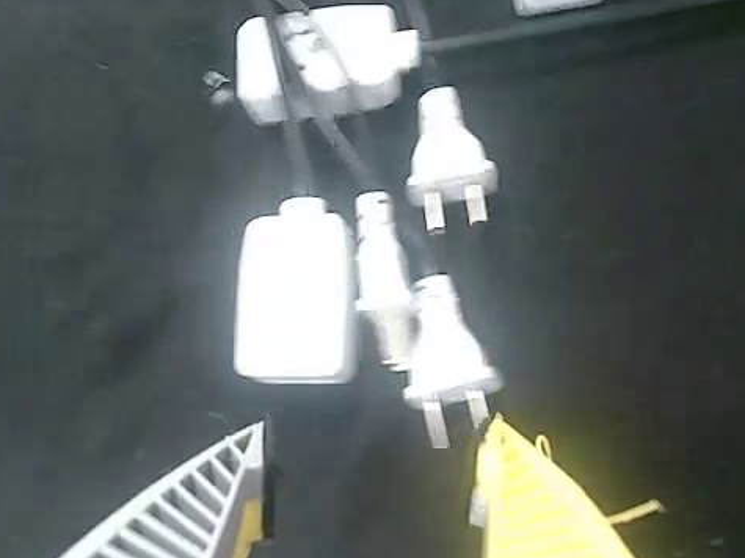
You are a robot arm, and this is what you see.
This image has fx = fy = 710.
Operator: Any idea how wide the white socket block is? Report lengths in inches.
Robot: about 1.3 inches
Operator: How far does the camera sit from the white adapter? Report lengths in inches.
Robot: about 8.7 inches
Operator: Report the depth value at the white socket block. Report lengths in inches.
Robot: about 7.9 inches
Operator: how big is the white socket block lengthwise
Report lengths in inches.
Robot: about 2.1 inches
